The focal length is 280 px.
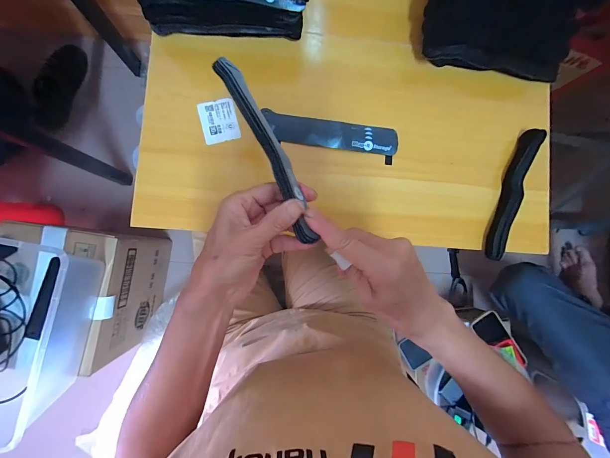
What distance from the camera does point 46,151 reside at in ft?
1.95

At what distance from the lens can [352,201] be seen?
15.36 inches

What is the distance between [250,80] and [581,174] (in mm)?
1060

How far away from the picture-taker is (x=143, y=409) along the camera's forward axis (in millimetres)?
247

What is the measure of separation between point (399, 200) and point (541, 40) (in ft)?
0.92

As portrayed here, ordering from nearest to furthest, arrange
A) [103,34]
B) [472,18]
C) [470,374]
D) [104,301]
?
[470,374] < [472,18] < [104,301] < [103,34]

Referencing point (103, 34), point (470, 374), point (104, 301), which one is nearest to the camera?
point (470, 374)

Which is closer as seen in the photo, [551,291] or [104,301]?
[104,301]

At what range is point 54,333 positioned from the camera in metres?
0.53

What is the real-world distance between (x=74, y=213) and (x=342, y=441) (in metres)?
0.95

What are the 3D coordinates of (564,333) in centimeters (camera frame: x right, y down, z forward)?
(58.2, 23.5, 62.5)

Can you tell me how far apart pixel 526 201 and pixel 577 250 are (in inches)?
28.58

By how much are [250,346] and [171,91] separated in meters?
0.37

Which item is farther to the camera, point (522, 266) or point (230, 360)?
point (522, 266)

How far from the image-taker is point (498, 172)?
42.8cm

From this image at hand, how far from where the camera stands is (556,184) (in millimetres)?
953

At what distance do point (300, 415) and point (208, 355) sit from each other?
97 mm

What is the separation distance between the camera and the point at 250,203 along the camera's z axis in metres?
0.24

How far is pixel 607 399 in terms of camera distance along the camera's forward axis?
57.9 centimetres

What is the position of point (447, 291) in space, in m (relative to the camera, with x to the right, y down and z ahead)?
(0.462, 0.203, 0.905)

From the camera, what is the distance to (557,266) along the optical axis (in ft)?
3.16

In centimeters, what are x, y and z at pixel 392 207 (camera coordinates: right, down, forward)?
(12.7, -3.0, 40.1)
